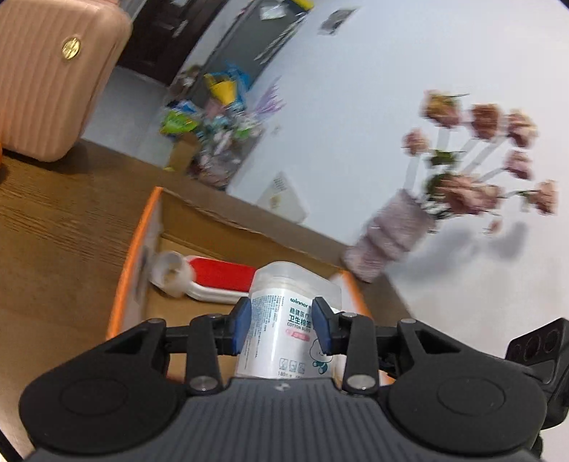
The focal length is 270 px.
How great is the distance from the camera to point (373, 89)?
1.189 metres

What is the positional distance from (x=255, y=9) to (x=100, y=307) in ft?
9.865

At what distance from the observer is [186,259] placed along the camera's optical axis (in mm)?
307

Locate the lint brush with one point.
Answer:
[216,277]

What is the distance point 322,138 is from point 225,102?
4.193 feet

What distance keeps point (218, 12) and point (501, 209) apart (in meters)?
4.621

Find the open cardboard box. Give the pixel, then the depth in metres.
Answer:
(134, 257), 0.207 metres

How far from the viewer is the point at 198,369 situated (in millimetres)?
65

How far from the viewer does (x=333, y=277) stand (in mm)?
467

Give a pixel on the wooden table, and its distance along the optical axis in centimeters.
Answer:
(60,228), 23.9 centimeters

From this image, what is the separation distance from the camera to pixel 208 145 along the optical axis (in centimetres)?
210.9

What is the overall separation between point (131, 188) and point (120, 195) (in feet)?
0.099

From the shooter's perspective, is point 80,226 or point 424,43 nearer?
point 80,226

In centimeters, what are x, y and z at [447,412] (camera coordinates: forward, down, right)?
(4.1, 4.0, 3.6)

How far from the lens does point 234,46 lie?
7.553ft

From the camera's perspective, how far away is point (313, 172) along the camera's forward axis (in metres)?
1.370

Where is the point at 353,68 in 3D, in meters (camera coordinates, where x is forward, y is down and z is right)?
(1.367, -0.972, 0.409)

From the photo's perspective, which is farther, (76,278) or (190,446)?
(76,278)

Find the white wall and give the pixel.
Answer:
(393, 69)

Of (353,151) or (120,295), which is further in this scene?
(353,151)

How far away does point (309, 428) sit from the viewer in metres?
0.044

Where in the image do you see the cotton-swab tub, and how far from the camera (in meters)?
(284, 322), 0.139 meters

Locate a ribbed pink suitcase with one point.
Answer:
[50, 72]
